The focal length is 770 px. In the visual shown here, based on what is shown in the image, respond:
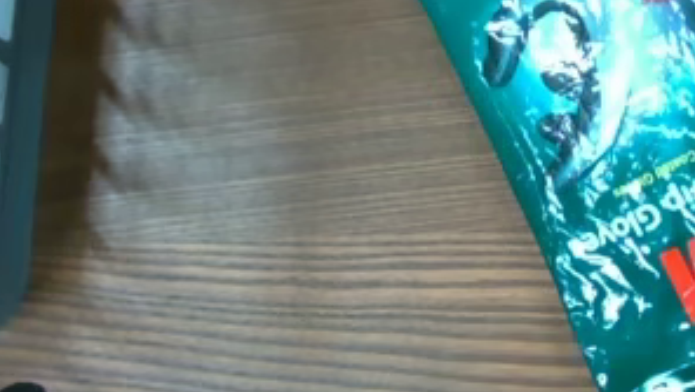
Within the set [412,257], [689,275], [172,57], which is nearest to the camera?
[689,275]

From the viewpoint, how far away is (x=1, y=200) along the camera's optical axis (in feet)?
1.108

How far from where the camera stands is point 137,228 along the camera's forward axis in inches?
14.38

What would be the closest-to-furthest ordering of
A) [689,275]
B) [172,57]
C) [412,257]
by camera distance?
[689,275]
[412,257]
[172,57]

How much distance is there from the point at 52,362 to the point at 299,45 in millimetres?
184

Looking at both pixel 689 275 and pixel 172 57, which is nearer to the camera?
pixel 689 275

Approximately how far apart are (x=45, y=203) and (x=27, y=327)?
2.28 inches

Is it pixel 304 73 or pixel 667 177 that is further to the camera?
pixel 304 73

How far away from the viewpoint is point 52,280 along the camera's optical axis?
373 mm

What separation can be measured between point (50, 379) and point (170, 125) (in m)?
0.128

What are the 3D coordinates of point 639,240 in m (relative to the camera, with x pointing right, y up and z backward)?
(0.112, -0.017, -0.282)

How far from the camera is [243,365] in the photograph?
0.347 meters

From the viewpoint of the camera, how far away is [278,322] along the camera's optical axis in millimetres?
345

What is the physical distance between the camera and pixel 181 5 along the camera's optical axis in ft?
1.221

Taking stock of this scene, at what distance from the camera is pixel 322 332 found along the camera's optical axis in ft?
1.114

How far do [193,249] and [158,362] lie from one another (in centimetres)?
5.2

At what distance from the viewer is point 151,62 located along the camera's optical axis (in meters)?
0.373

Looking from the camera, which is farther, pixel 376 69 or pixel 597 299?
pixel 376 69

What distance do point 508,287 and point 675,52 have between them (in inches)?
4.65

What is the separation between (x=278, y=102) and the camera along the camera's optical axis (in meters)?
0.355

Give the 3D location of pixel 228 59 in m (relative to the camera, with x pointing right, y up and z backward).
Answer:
(-0.055, 0.064, -0.363)

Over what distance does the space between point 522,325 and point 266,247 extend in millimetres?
118

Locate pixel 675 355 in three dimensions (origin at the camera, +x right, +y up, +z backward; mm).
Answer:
(123, -60, -276)
